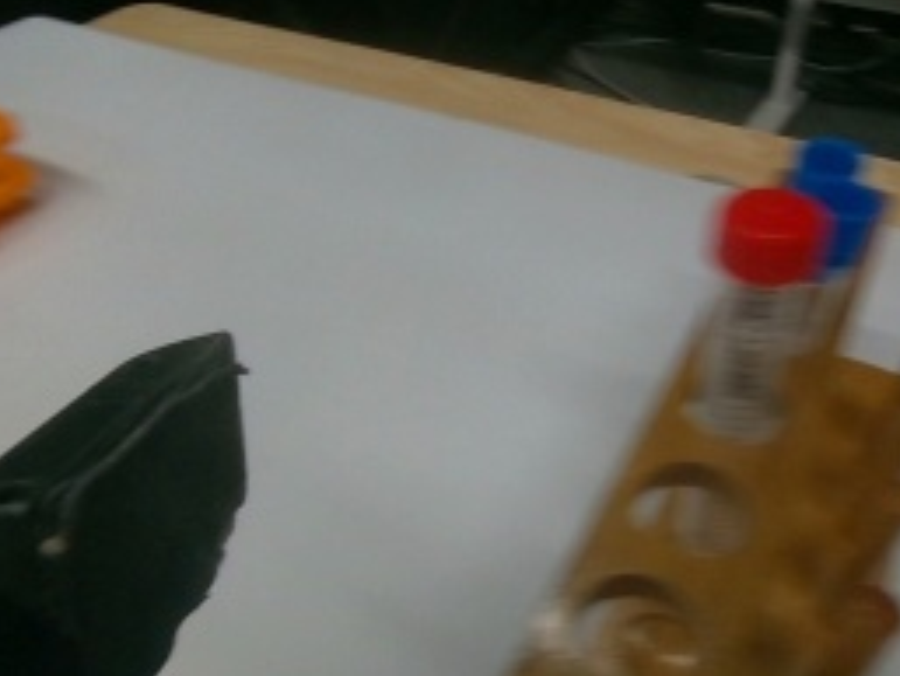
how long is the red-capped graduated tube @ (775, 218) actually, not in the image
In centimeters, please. 5.4 centimeters
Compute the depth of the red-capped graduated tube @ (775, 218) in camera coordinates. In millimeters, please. 142 millimeters
